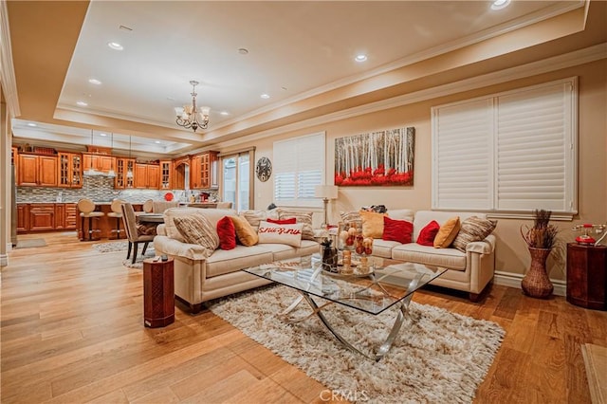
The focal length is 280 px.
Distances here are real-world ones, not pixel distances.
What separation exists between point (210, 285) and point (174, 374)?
1.00 m

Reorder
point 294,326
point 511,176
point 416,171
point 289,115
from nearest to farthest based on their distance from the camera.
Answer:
1. point 294,326
2. point 511,176
3. point 416,171
4. point 289,115

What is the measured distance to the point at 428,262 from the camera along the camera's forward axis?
325 cm

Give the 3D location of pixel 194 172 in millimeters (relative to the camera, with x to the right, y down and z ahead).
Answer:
(-3411, -938, 8883)

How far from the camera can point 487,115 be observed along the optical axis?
374cm

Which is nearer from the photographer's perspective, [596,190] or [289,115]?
[596,190]

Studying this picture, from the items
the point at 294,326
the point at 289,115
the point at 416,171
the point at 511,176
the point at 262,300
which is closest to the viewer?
the point at 294,326

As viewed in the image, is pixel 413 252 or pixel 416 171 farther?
pixel 416 171

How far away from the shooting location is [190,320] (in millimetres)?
2543

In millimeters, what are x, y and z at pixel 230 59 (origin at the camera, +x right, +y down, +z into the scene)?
(-1006, -1979, 3922)

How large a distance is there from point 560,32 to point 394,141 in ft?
7.20

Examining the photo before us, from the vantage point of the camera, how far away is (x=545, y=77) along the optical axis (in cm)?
336

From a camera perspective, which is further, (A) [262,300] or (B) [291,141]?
(B) [291,141]

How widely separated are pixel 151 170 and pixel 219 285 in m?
9.17

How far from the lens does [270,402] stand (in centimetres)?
153

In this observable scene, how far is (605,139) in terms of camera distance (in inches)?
119

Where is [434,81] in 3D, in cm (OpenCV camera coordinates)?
(179, -165, 385)

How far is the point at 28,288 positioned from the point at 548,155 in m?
6.35

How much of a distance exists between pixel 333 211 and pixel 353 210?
0.45 m

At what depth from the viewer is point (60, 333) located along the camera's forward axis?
2.29 meters

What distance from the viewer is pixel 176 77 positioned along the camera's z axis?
14.7 ft

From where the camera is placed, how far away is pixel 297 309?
105 inches

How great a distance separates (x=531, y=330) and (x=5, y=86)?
6.74 metres
